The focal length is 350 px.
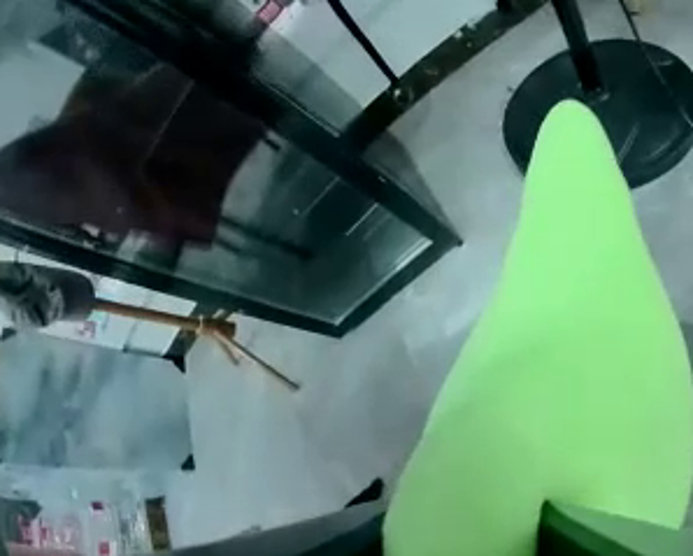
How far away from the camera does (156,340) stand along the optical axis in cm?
159.4

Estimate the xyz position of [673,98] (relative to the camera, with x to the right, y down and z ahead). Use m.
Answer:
(0.556, -0.370, 0.435)

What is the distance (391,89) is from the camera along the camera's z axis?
3.160ft

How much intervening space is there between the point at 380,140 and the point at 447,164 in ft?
0.594

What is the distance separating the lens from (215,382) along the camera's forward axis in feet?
4.546

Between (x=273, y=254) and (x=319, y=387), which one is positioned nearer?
(x=273, y=254)

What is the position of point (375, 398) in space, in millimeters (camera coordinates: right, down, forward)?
(56, 270, 767)

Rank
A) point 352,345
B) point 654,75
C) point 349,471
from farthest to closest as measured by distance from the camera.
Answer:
point 352,345 > point 349,471 > point 654,75

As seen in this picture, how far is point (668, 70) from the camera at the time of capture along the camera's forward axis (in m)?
0.454

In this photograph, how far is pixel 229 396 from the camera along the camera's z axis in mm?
1275

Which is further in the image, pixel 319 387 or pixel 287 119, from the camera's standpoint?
pixel 319 387

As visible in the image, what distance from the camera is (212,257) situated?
621mm

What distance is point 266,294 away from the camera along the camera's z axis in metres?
0.716

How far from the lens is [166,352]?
165.5cm

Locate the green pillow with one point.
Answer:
(566, 308)

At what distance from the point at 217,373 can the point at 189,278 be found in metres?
0.865

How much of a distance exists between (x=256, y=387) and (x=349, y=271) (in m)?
0.626

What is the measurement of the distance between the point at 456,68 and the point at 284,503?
1.328 meters
